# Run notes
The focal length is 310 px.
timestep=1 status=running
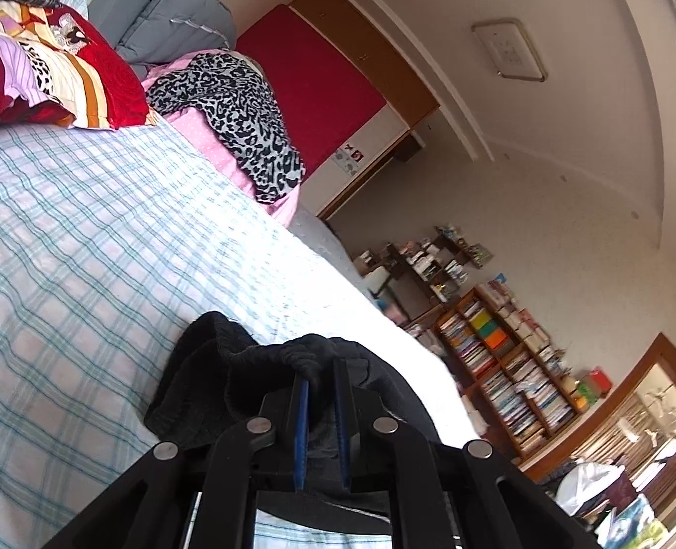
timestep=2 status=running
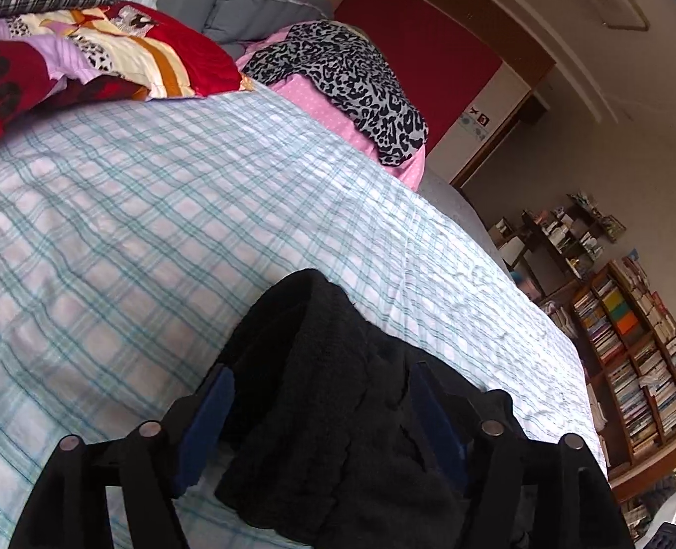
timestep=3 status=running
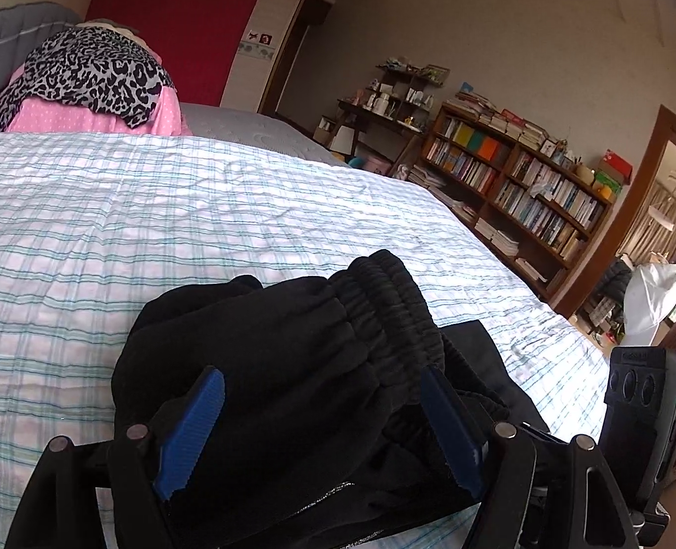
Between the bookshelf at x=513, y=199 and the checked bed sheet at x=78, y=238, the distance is 2.44 m.
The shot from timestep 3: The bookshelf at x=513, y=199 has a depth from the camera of 1.99 m.
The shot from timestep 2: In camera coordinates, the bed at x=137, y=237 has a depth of 0.20 m.
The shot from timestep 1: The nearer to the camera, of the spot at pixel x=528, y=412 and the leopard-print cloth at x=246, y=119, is the leopard-print cloth at x=246, y=119.
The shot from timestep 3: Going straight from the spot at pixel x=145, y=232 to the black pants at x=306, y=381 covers 0.29 m.
